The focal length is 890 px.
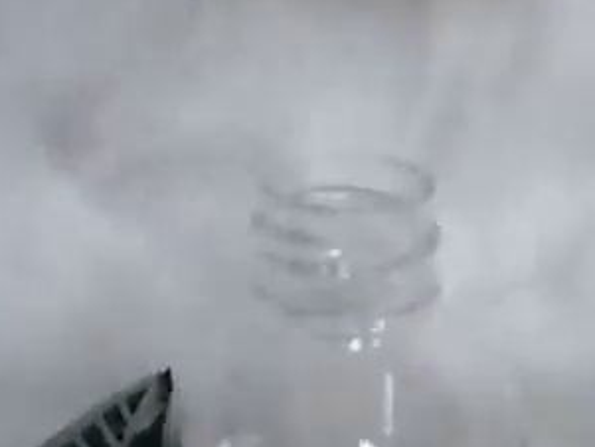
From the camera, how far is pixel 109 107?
0.395 ft

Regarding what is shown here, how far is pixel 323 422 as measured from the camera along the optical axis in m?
0.124

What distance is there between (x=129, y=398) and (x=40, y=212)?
29 mm

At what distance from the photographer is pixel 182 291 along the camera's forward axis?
12.8 centimetres

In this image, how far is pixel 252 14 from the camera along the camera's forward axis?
0.117m

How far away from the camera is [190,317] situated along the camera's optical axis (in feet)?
0.419

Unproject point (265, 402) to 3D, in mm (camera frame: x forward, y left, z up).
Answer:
(123, 4, -25)

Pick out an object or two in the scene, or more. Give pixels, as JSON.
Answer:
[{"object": "clear bottle", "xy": [346, 444]}]

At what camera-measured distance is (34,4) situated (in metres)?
0.116

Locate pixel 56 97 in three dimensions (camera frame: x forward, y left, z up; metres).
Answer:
(0.120, 0.033, 0.017)

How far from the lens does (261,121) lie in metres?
0.122

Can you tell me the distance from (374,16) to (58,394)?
0.072 m

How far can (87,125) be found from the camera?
0.121 m

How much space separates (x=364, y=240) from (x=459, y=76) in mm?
25

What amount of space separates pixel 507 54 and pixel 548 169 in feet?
0.056
